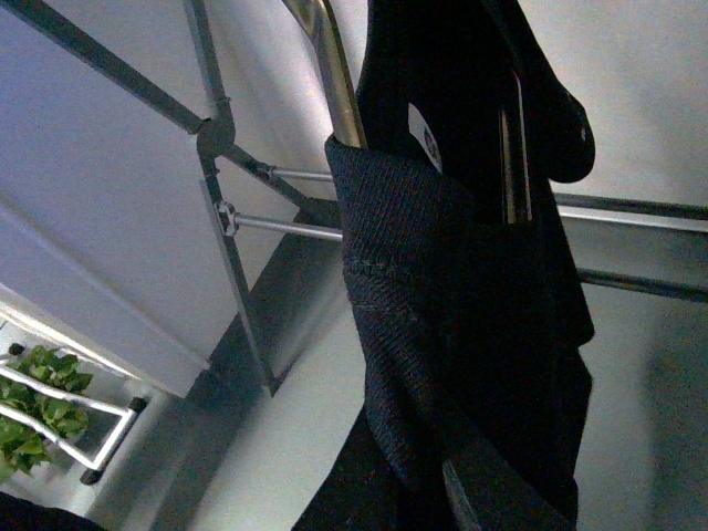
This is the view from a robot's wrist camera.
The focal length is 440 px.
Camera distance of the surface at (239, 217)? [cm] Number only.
104.0
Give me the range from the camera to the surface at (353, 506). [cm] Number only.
6.0
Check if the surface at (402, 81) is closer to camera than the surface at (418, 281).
No.
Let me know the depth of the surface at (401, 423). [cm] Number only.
7.1
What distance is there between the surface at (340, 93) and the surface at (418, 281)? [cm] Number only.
4.2
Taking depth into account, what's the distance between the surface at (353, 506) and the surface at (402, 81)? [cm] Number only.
10.7
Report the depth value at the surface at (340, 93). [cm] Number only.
8.6
